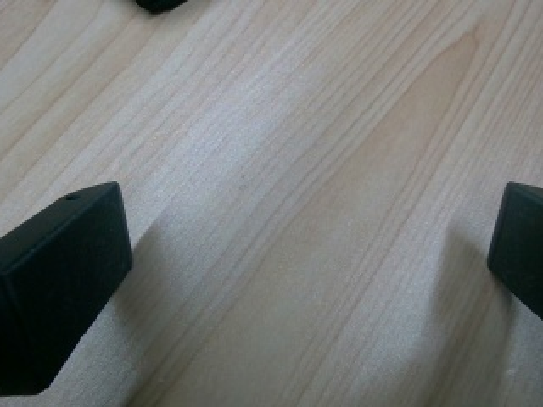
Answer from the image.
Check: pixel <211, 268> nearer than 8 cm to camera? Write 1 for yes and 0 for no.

0

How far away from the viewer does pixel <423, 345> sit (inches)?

About 3.4 in from the camera.

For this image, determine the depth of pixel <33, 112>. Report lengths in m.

The depth is 0.115 m.

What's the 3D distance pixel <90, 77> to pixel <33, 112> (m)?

Close to 0.020 m.

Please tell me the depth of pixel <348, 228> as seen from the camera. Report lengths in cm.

Its depth is about 9.8 cm.

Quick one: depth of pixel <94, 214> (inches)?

About 2.9 in.

